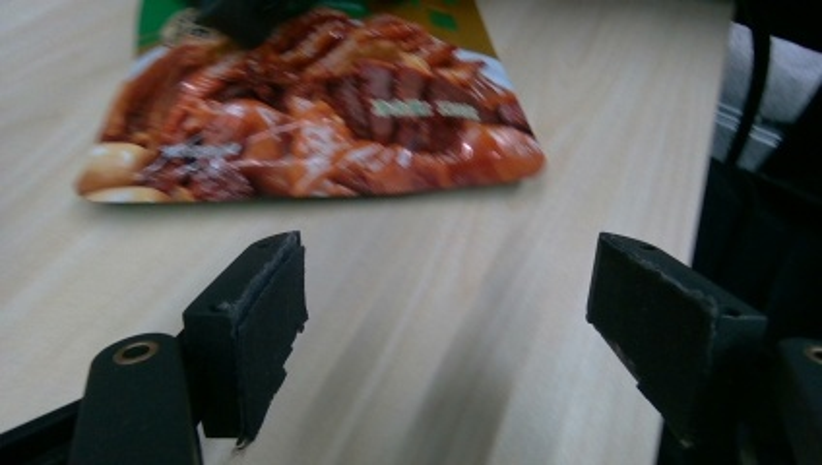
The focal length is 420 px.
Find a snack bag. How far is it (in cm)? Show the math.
Location: (361, 109)
Edges: (113, 100), (516, 100)
Span in the image = 516 − 113 = 403 px
True span ≈ 15.9 cm
Depth = focal length × true span ÷ span in the image = 420 × 15.9 ÷ 403 = 16.6 cm
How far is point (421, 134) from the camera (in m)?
0.159
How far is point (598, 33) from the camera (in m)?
0.222
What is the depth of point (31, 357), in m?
0.117
